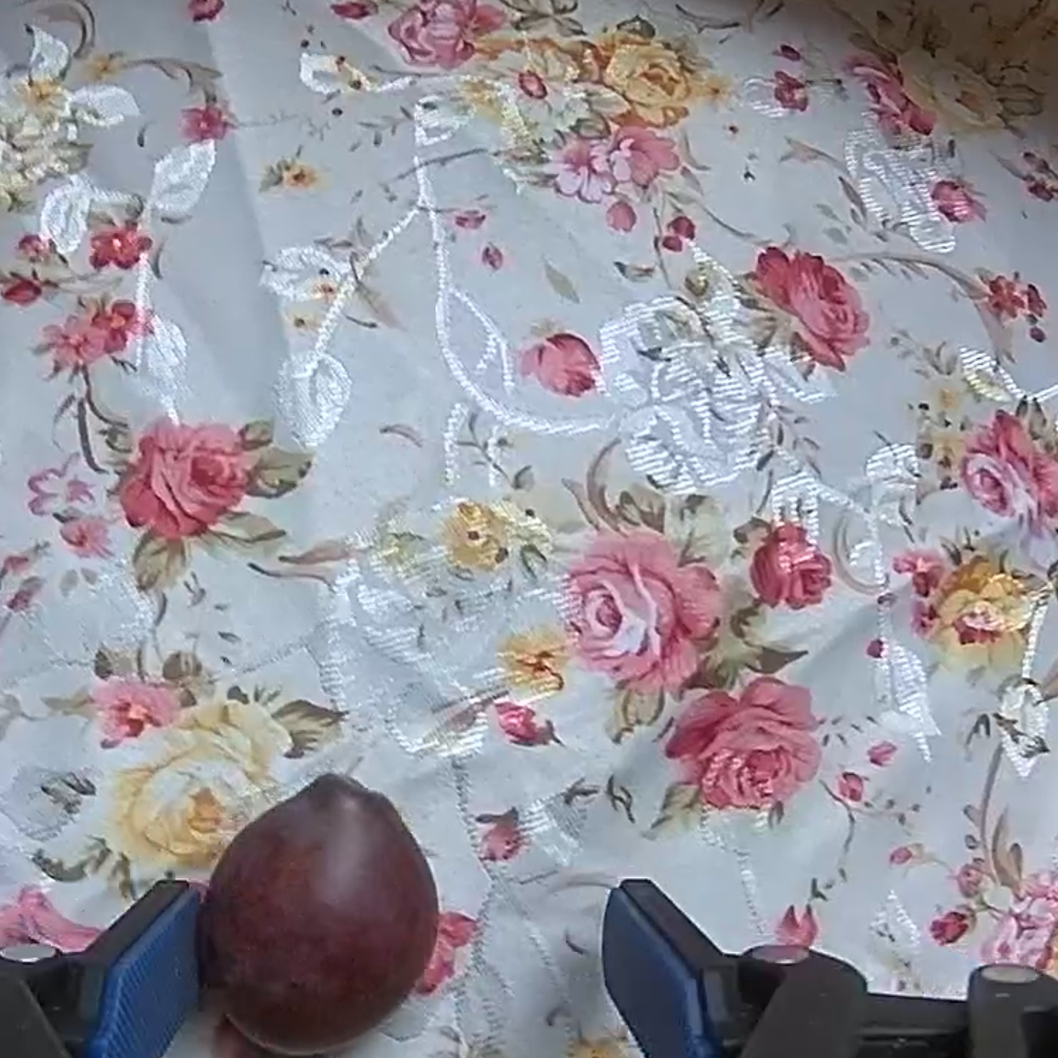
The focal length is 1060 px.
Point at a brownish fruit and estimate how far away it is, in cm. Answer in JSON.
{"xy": [318, 913], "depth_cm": 13.9}
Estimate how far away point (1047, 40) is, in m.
0.202
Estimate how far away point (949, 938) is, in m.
0.174
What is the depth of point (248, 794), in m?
0.169
